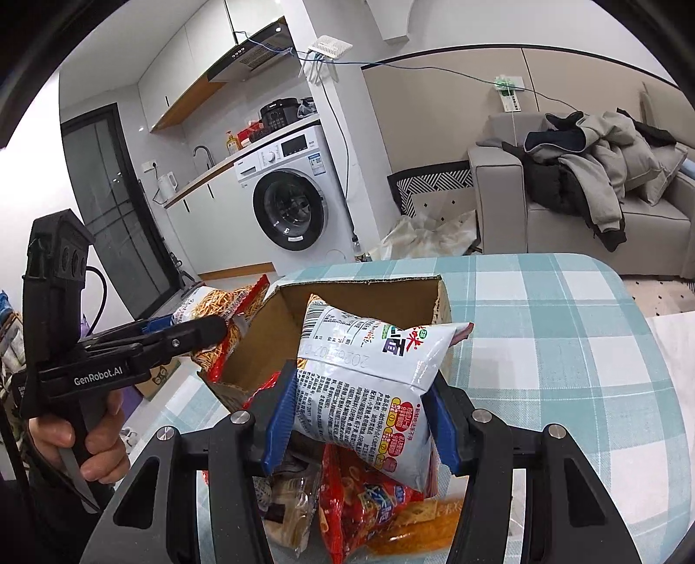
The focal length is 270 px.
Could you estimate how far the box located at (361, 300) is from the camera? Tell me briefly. Around 32.6 centimetres.
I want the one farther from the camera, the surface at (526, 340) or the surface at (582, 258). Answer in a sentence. The surface at (582, 258) is further away.
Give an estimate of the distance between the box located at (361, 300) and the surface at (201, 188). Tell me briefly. About 236.9 centimetres.
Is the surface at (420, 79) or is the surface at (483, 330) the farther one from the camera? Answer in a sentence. It would be the surface at (420, 79).
